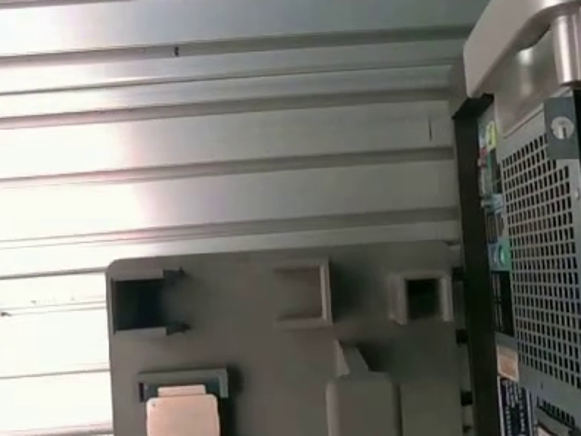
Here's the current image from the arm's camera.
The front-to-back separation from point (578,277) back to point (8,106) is 17.3cm.
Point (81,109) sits 39.1cm from the camera.
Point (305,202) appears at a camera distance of 37.5cm.
